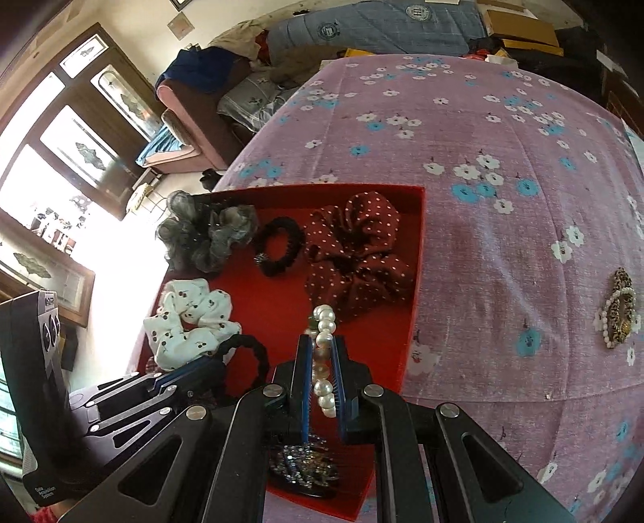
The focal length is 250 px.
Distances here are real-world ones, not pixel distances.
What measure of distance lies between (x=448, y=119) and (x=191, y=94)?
1.579 m

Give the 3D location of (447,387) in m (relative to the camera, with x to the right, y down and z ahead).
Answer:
(0.087, 0.073, 0.138)

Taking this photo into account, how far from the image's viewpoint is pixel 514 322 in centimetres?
13.6

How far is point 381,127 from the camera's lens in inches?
10.25

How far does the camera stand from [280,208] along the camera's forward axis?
23.7 centimetres

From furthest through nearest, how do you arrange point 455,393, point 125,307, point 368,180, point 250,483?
point 125,307
point 368,180
point 455,393
point 250,483

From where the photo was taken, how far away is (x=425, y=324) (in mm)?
161

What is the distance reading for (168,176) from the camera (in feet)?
7.396

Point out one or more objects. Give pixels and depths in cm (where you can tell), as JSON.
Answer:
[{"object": "pearl bracelet", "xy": [324, 354]}, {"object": "bedspread", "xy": [503, 241], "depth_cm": 16.1}, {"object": "leopard clip", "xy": [620, 308]}]

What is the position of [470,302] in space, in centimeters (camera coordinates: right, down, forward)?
(11.1, 1.8, 15.5)

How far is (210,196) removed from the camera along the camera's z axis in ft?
0.774

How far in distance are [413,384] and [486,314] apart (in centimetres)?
7.3

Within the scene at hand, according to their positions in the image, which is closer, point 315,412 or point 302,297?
point 315,412

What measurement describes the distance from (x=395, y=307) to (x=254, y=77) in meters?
1.816

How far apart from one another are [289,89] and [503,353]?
5.269 ft

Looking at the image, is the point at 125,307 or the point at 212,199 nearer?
the point at 212,199

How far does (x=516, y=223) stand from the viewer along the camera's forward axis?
0.528 feet

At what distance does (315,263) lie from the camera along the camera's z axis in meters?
0.180
